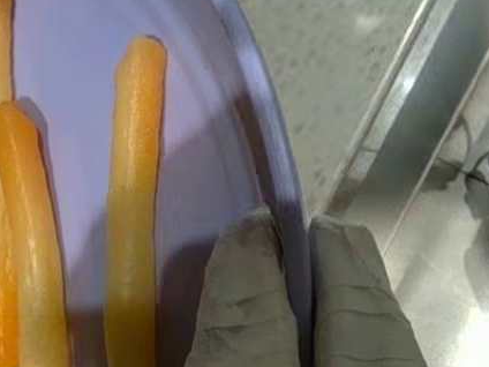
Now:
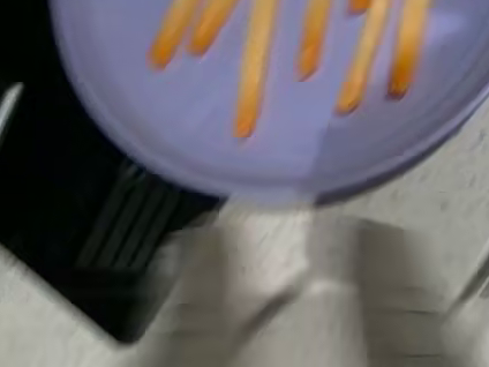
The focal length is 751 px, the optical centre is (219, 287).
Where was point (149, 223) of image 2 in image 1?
hidden
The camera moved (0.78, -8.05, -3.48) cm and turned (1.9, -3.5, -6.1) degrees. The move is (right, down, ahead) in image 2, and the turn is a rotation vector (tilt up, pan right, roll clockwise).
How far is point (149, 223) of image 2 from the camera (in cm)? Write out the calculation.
Match in image 1: hidden, so can't triangulate
Depth: about 34.0 cm
